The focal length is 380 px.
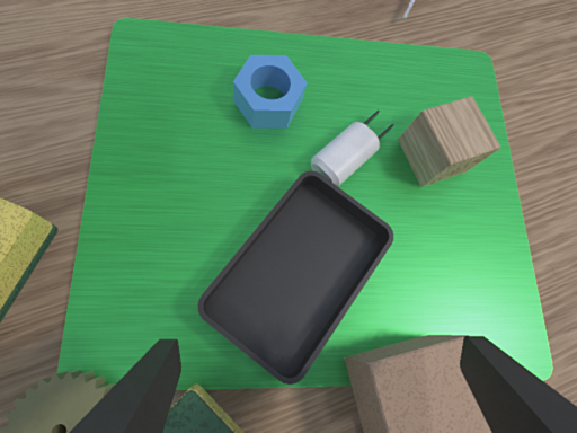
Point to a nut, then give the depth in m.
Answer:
[274, 78], 0.241 m

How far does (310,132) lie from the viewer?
0.24m

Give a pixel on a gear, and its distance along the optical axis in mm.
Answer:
[56, 403], 171 mm

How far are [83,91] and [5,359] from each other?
6.14 inches

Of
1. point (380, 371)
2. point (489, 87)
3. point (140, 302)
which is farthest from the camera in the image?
point (489, 87)

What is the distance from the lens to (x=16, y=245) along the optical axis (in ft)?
0.58

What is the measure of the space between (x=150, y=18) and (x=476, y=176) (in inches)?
9.60

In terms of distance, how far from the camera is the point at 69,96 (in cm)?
23.1

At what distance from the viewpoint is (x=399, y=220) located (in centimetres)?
23.3

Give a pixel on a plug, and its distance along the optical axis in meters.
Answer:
(347, 151), 0.222 meters

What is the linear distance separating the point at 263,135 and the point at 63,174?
0.389ft

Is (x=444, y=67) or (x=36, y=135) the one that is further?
(x=444, y=67)

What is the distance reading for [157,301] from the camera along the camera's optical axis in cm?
20.1

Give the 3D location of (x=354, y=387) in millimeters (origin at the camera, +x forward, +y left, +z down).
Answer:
(196, -34, 89)

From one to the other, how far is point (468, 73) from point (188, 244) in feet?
0.76

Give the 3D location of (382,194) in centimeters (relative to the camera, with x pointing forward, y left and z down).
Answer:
(23.7, -5.9, -1.4)

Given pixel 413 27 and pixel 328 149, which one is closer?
pixel 328 149

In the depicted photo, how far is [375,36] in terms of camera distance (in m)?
0.28

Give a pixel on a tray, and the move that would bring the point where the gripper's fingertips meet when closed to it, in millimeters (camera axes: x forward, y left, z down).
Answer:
(296, 276), offset (73, 7, -16)

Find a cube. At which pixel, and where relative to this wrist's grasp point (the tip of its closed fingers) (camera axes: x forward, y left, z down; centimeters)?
(447, 141), offset (7.4, -7.8, -9.2)

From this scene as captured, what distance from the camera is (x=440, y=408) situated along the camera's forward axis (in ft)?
0.54

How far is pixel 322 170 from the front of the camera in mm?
221
